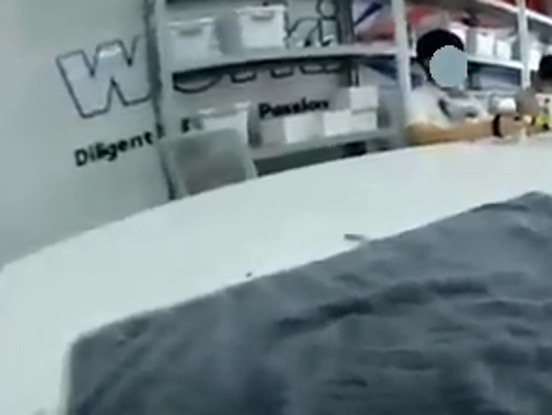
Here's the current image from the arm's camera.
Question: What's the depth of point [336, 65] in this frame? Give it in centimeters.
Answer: about 297.9 centimetres

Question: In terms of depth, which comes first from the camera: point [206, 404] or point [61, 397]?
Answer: point [206, 404]

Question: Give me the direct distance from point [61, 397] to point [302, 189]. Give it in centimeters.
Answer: about 62.0 centimetres

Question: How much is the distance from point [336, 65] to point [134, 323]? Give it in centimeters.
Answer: about 295.7 centimetres

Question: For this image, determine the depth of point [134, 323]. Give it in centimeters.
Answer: about 35.0 centimetres

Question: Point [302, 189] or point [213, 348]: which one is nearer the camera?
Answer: point [213, 348]

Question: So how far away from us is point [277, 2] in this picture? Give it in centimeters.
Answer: about 270.5 centimetres

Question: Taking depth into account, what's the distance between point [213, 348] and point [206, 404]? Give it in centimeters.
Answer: about 6.3 centimetres

